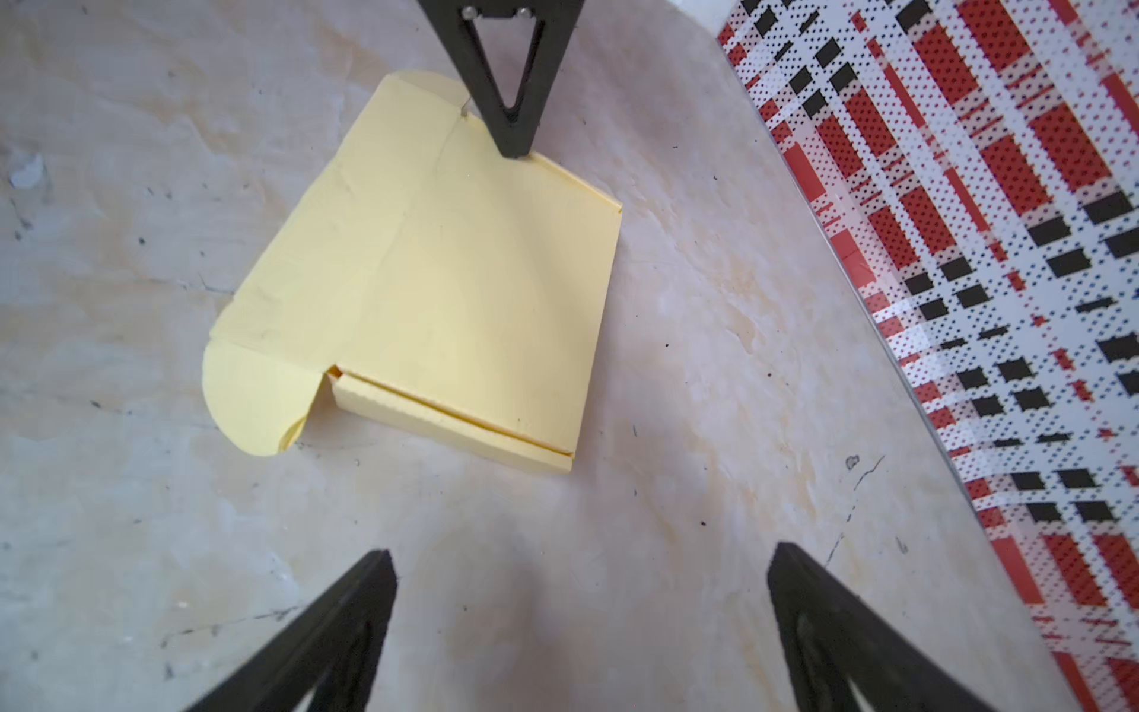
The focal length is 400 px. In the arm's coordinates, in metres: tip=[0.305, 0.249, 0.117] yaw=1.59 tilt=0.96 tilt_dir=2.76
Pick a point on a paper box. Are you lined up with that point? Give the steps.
Paper box: at (469, 277)
Spot straight below the gripper: (457, 549)
Offset right in the picture ≈ -0.016 m, ignoring height (the point only appears right of the landing spot because of the viewpoint)
Offset up in the picture ≈ 0.107 m
Picture right, in the arm's axes = (cos(yaw), sin(yaw)) = (cos(1.59), sin(1.59)) = (-0.019, 1.000)
Picture up, in the arm's axes = (-sin(yaw), cos(yaw)) = (-1.000, -0.019)
Move = offset right · picture right + offset up · picture up = -0.016 · (-0.019, 1.000) + 0.107 · (-1.000, -0.019) = (-0.107, -0.018) m
Goal = tip + move = (0.305, 0.249) + (-0.107, -0.018) = (0.198, 0.231) m
Distance to move = √((-0.107)² + (-0.018)²) = 0.109 m
Lined up (within 0.02 m)? 0.109 ≥ 0.02, so no
